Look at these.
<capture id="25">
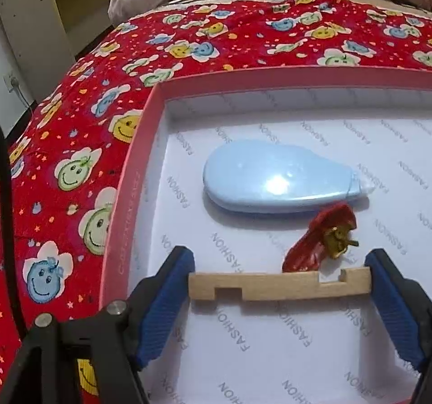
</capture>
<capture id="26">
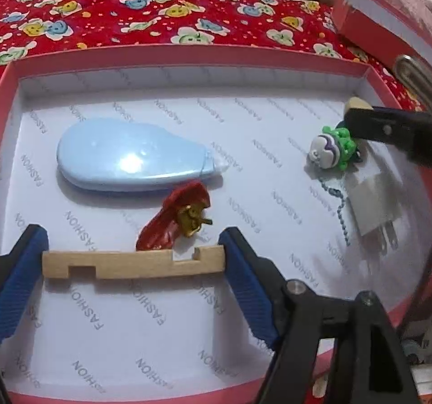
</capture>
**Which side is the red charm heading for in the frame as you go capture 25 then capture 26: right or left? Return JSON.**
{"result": "left"}

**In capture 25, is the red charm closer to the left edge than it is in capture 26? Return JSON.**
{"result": "no"}

